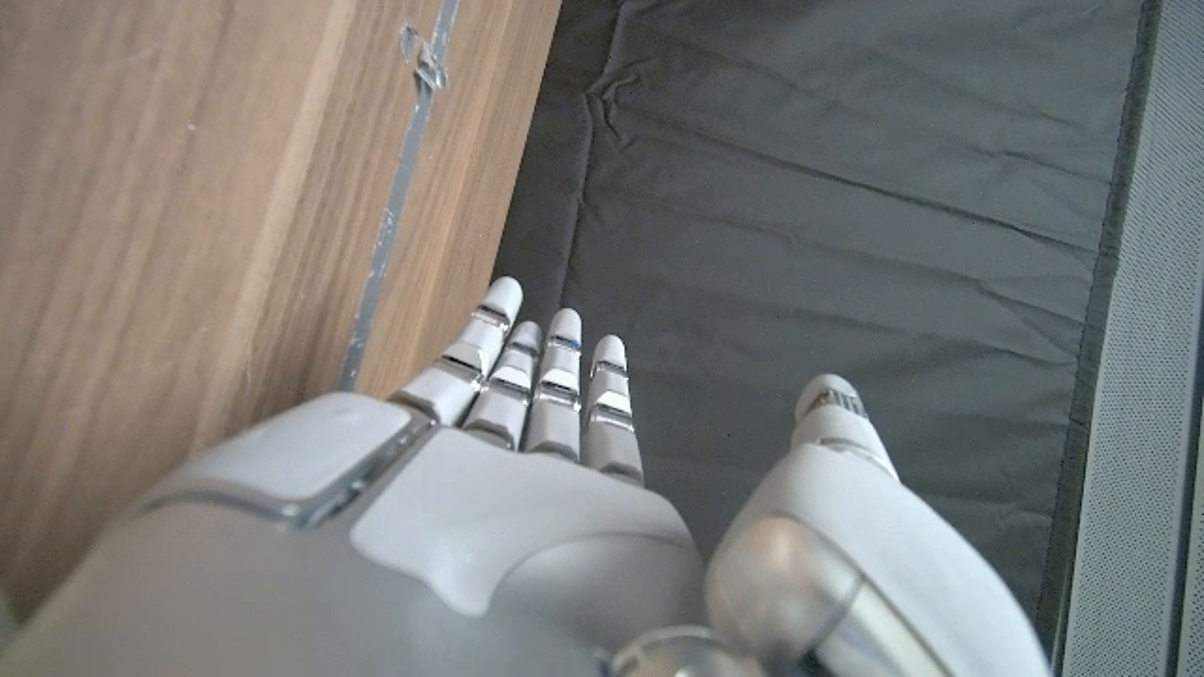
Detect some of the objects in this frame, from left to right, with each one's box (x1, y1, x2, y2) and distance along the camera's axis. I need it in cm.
- wooden panel: [359, 0, 559, 397]; 32.1 cm
- black fabric sheet: [497, 0, 1140, 611]; 57.3 cm

